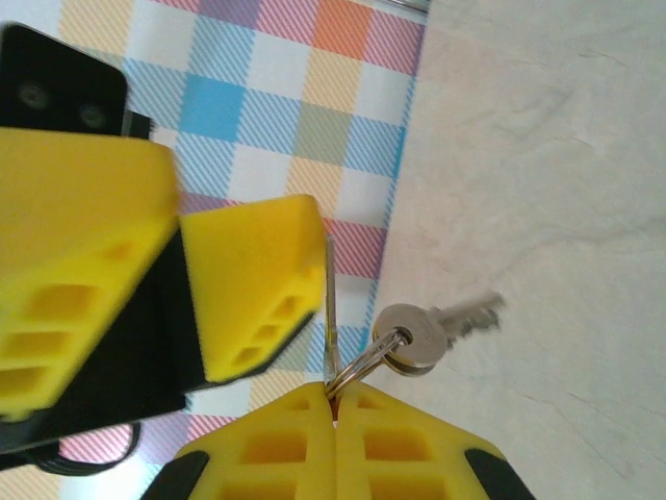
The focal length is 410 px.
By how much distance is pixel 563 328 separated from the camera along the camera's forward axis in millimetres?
287

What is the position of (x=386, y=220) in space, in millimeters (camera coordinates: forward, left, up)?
(699, -100, 53)

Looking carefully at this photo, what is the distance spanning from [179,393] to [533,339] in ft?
0.897

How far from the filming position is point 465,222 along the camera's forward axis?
429mm

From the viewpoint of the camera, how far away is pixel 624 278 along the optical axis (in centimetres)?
24.8

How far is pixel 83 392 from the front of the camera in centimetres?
11.4

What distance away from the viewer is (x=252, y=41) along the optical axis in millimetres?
624

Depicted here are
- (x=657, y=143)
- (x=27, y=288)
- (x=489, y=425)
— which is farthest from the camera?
(x=489, y=425)

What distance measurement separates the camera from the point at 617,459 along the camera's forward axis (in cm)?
23.5

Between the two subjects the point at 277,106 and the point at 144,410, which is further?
the point at 277,106

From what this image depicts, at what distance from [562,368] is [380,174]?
46.4cm

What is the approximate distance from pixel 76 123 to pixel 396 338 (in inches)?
5.24

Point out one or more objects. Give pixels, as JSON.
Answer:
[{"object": "key ring", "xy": [366, 359]}, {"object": "spare key", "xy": [458, 318]}]

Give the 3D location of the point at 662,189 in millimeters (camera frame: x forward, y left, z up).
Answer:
(235, -194, 36)

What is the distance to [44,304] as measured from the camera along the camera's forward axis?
6.7 cm

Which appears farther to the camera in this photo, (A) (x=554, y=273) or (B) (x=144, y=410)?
(A) (x=554, y=273)

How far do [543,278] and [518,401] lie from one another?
9.8 centimetres

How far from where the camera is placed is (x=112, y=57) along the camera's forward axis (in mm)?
581
